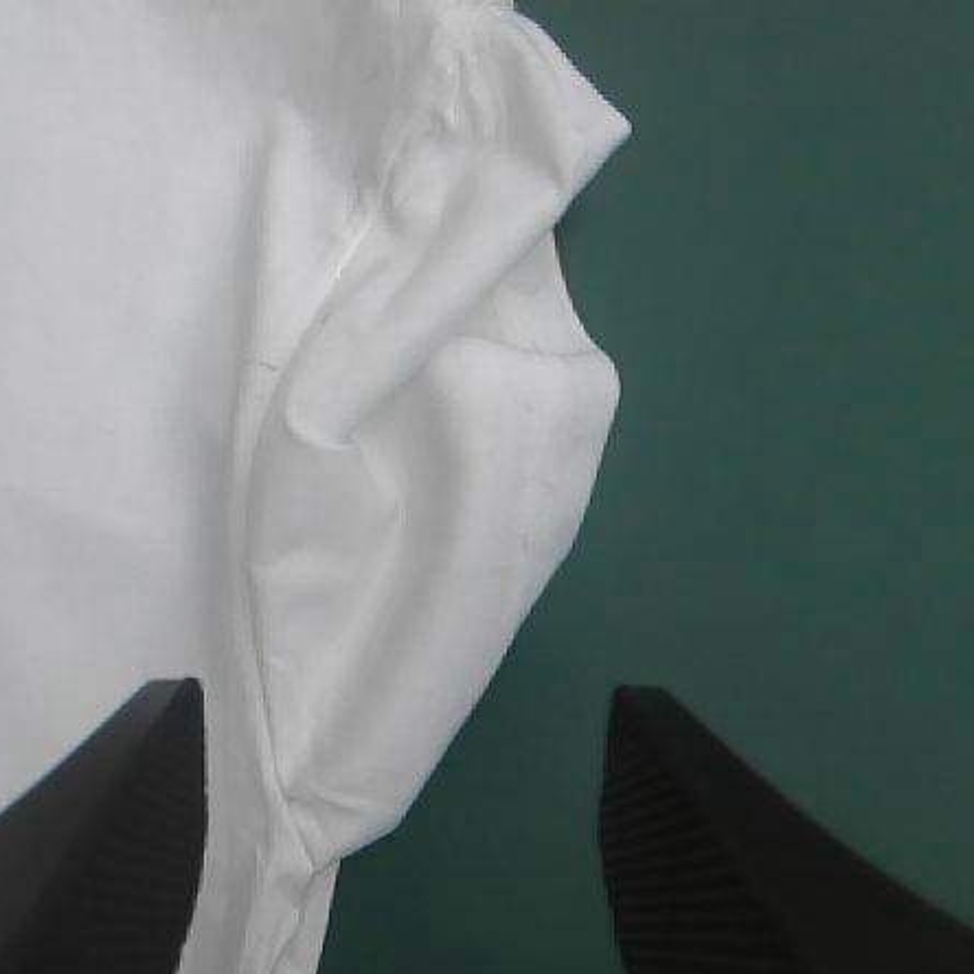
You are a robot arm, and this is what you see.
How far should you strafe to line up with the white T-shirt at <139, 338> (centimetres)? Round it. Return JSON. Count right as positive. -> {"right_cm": -7}
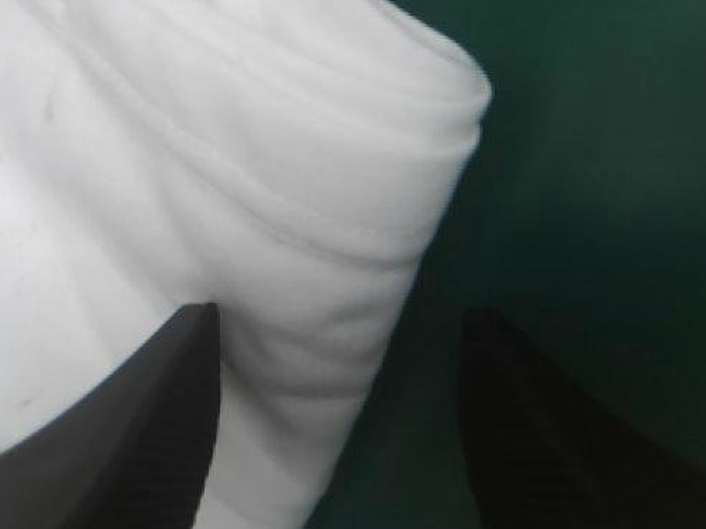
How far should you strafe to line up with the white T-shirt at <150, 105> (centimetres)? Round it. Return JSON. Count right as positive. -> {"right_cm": -3}
